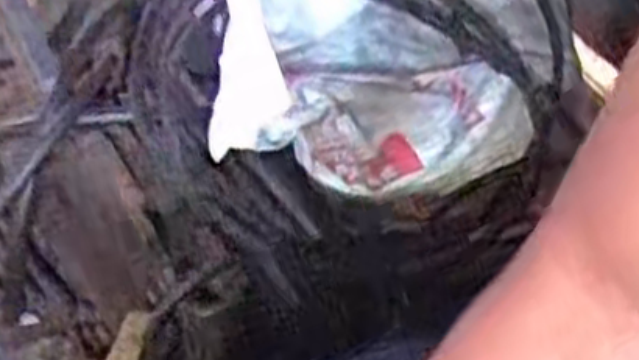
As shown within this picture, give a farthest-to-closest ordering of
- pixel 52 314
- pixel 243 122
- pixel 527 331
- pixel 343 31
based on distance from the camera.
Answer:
pixel 52 314, pixel 343 31, pixel 243 122, pixel 527 331

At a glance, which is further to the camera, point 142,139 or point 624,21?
point 624,21

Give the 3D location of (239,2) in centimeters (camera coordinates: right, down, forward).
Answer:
(-6.2, -13.9, 86.6)

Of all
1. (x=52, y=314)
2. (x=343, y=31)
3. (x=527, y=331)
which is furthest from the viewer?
(x=52, y=314)

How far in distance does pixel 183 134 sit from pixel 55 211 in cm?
14.2

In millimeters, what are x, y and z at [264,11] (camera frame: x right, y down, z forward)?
(-44, -135, 890)

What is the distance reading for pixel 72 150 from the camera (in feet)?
3.262

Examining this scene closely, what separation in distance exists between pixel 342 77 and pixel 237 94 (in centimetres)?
10.7

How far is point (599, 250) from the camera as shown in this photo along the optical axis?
0.349 m

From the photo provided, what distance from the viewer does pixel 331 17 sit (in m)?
0.960

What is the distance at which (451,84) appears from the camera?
93.7cm

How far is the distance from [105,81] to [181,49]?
9.3 cm

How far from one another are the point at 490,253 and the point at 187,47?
393 millimetres

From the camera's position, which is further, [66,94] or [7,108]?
[7,108]

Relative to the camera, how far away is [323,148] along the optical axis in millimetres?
960

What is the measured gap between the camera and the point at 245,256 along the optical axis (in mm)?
907

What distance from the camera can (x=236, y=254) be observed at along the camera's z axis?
0.908 metres

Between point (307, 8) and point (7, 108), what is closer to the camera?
point (307, 8)

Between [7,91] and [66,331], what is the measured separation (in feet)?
0.997

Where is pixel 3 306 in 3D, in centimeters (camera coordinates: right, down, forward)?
(-33.5, 13.5, 119.7)

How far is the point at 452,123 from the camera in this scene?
960mm

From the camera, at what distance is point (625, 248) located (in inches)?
13.48

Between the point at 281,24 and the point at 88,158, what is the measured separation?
0.226 m
